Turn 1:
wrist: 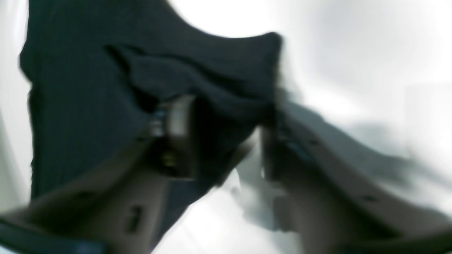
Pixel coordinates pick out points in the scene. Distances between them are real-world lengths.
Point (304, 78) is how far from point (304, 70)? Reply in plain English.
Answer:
I get 0.4 cm.
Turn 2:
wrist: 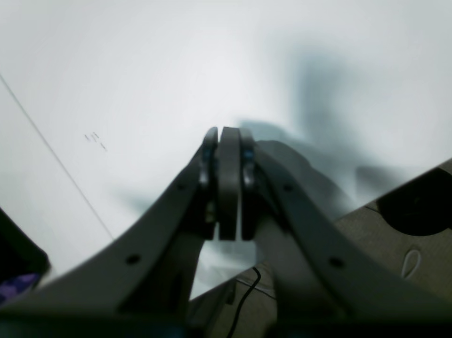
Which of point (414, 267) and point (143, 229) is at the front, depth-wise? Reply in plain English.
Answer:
The nearer one is point (143, 229).
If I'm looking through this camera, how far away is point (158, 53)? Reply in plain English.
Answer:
Roughly 15.1 cm from the viewpoint.
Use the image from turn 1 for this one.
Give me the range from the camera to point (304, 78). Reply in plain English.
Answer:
About 12.0 cm from the camera.
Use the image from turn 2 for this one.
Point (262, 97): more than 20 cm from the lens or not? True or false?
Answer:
false
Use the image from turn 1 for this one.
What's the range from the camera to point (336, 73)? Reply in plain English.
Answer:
Somewhere near 11.2 cm.
